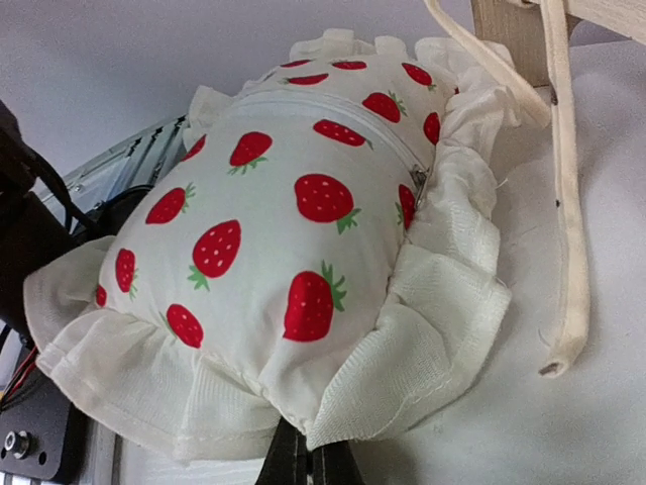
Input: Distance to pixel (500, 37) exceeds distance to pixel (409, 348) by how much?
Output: 8.6 centimetres
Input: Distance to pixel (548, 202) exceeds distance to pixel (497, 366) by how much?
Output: 3.7 centimetres
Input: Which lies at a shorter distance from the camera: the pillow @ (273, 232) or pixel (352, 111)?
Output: the pillow @ (273, 232)
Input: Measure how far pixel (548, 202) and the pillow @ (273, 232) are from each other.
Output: 12.7 centimetres
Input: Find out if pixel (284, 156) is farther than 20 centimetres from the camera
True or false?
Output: false
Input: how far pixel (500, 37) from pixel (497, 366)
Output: 20.2 centimetres
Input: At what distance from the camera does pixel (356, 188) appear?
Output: 10.3 centimetres
